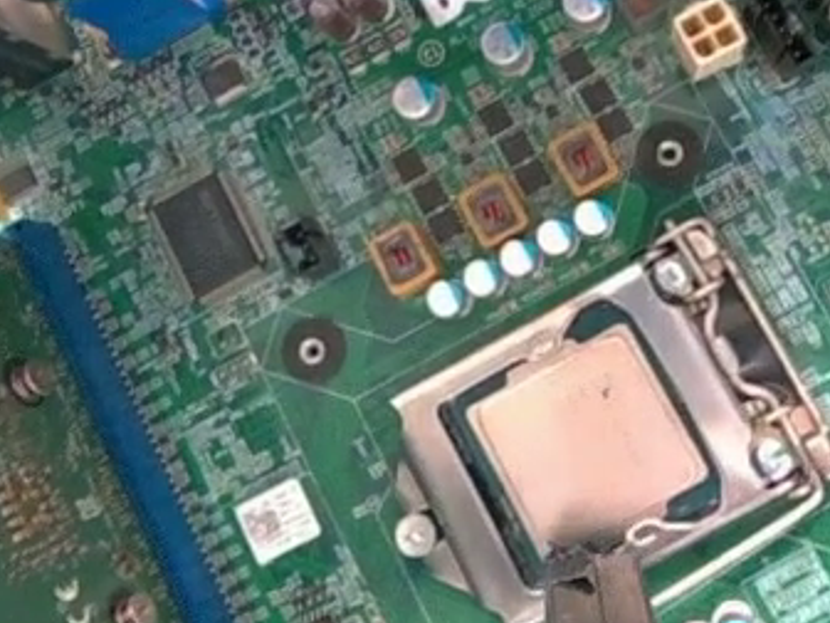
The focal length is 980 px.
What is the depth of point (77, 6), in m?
0.166
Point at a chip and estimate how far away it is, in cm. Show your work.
Pixel: (211, 241)
Opposite edges: (185, 188), (234, 285)
Size in the image = √((234 - 185)² + (285 - 188)²) = 109 px
Real size ≈ 2.1 cm
Distance from the camera = focal length × real size / size in the image = 980 × 2.1 / 109 = 18.9 cm
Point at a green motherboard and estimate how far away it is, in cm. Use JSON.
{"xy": [265, 191], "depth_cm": 18.6}
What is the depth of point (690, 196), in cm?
17.9
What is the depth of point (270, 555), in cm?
17.7
